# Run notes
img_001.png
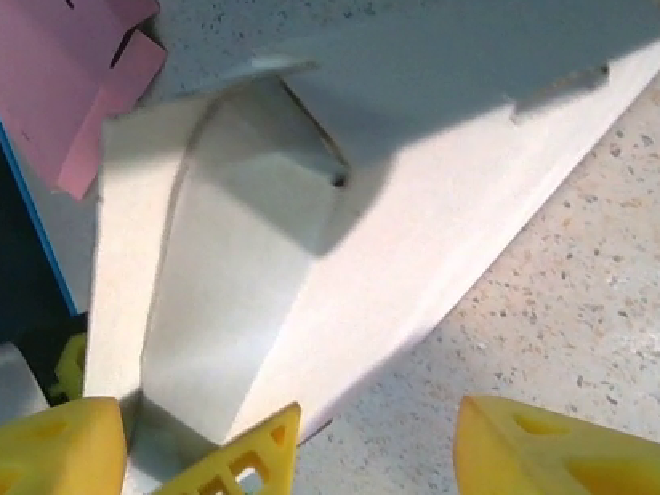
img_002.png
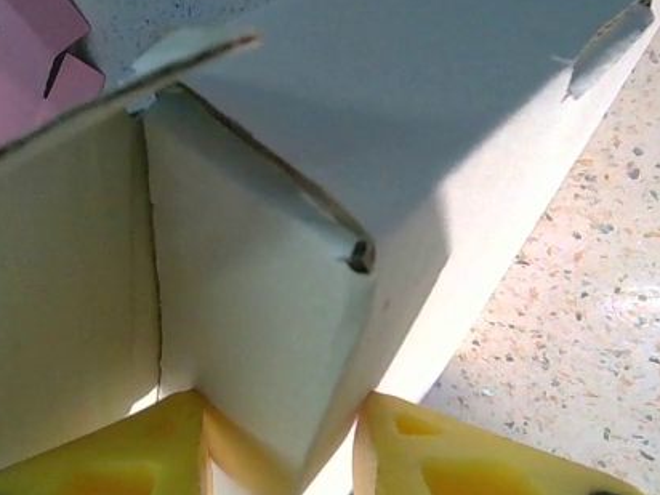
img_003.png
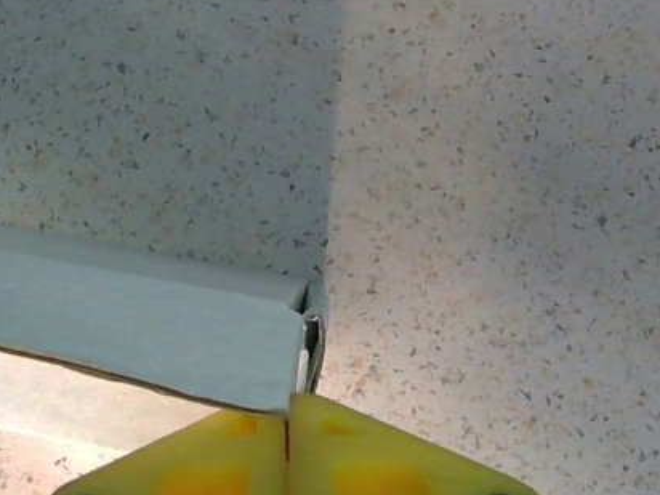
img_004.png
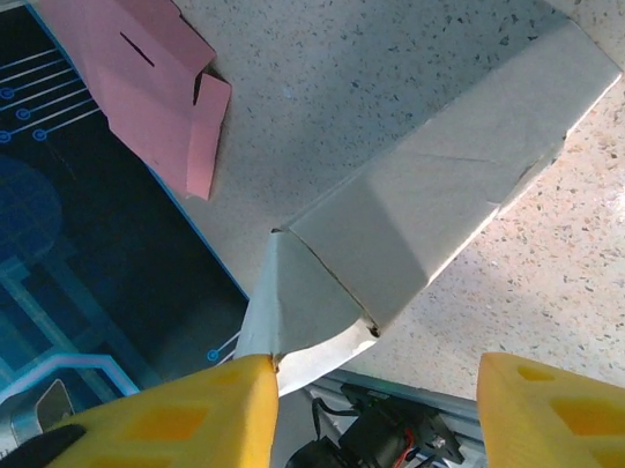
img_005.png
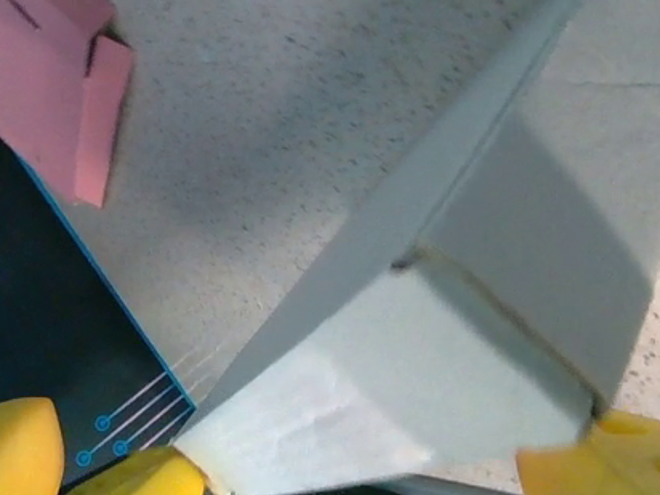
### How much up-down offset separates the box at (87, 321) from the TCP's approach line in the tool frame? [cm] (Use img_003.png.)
up 1.0cm

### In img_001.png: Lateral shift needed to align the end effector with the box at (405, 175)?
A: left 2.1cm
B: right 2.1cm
B

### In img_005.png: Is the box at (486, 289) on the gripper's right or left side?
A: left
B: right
B

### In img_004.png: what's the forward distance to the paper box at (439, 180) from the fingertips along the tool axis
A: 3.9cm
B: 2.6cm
A

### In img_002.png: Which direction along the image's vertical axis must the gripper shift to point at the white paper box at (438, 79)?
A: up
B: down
A

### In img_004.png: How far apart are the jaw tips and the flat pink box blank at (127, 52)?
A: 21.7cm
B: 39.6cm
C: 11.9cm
B

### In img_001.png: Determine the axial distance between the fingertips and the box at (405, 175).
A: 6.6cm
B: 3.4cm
B

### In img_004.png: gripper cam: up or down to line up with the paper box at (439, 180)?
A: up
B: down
A

